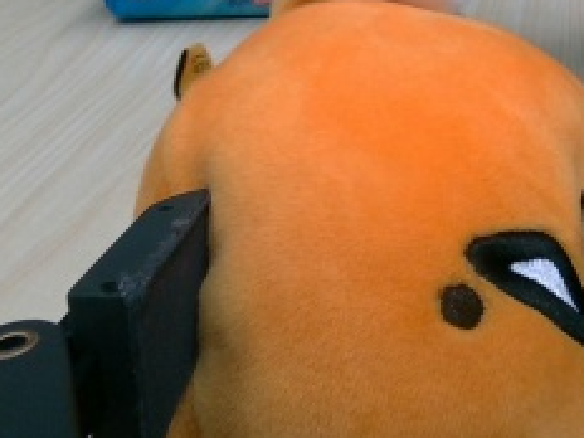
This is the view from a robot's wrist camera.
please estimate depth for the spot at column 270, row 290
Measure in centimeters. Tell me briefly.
7.5 cm or so.
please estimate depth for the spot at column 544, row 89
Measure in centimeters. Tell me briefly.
8.7 cm or so.
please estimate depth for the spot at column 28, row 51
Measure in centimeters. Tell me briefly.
33.1 cm or so.
